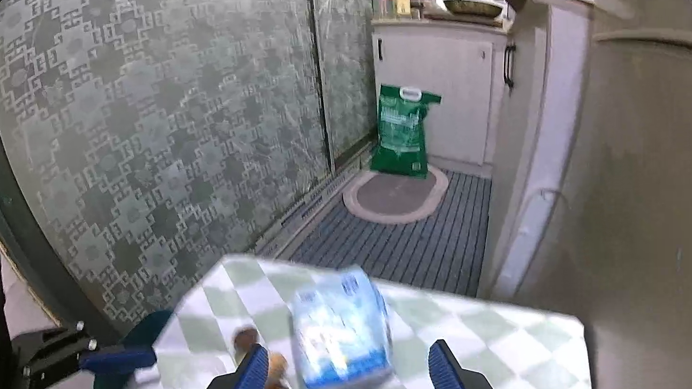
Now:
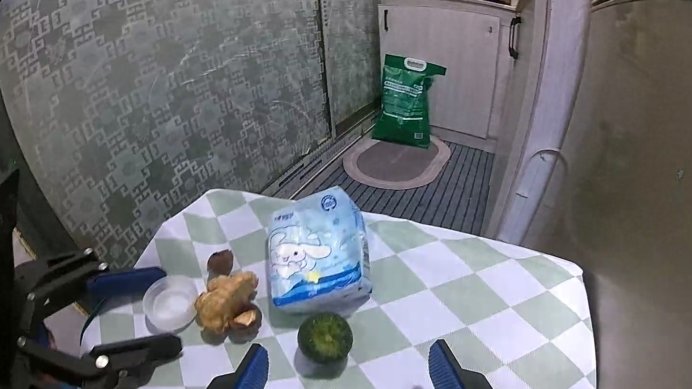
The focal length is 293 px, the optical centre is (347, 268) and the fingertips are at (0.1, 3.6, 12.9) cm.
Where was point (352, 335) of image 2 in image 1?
out of view
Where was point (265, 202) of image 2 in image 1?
[284, 277]
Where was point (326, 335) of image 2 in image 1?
out of view
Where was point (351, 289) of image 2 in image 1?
[379, 375]
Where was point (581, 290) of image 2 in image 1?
[582, 349]
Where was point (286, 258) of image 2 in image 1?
[313, 341]
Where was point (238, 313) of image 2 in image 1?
out of view
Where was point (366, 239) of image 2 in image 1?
[388, 322]
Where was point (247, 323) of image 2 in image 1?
out of view
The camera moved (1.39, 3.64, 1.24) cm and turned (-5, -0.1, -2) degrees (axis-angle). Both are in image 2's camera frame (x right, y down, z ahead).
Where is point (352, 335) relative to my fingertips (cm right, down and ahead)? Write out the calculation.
Same point in image 1: out of view, so can't triangulate
Depth ≈ 14.0 cm
Right of the camera = (x - centre x) × depth / focal length = (352 - 347) × 14.0 / 293 = 0.2 cm
Down from the camera = (y - centre y) × depth / focal length = (335 - 268) × 14.0 / 293 = 3.2 cm
From the fingertips = (right, down, depth) - fingertips = (0.2, 3.2, 14.0) - (0.1, 3.6, 12.9) = (0.1, -0.4, 1.1) cm
Between the fingers? maybe
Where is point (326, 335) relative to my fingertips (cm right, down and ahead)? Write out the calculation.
Same point in image 1: out of view, so can't triangulate
Depth ≈ 13.6 cm
Right of the camera = (x - centre x) × depth / focal length = (326 - 347) × 13.6 / 293 = -1.0 cm
Down from the camera = (y - centre y) × depth / focal length = (335 - 268) × 13.6 / 293 = 3.1 cm
From the fingertips = (right, down, depth) - fingertips = (-1.0, 3.1, 13.6) - (0.1, 3.6, 12.9) = (-1.1, -0.5, 0.7) cm
Between the fingers? maybe
